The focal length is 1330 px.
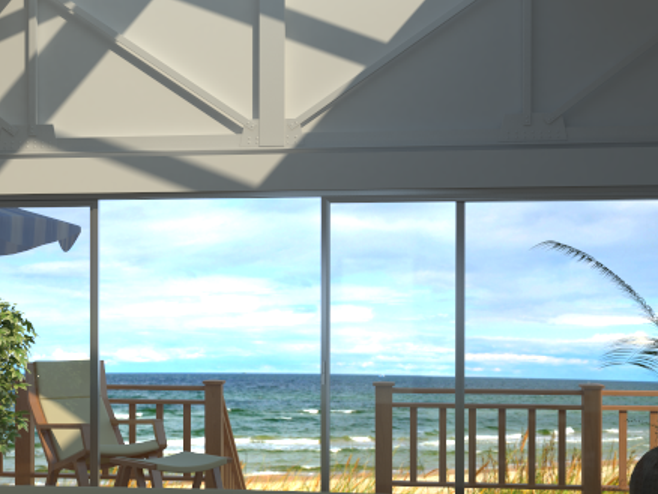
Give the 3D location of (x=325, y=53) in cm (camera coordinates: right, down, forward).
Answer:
(-3, -107, 750)

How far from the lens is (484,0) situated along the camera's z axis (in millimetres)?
7474

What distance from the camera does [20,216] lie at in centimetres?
757

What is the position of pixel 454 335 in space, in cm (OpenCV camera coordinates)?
(68, 49, 738)

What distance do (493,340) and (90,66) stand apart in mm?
2725

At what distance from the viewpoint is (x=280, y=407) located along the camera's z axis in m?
14.0

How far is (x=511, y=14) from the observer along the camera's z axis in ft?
24.5

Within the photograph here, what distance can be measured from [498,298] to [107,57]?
2.56 m

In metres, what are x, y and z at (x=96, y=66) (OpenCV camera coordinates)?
(-1.32, -1.03, 7.56)

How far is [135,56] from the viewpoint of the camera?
756 cm

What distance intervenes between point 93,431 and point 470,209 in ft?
8.02

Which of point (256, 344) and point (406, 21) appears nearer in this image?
point (406, 21)

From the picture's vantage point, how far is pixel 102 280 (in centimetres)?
1382

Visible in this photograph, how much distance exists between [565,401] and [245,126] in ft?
7.52

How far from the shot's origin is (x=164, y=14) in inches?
298

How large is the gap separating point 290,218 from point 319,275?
670mm

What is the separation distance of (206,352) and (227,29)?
6.88 meters

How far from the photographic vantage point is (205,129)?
7.52m

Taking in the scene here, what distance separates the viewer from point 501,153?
24.1 feet

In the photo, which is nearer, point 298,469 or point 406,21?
point 406,21

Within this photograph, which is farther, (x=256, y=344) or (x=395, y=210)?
(x=256, y=344)
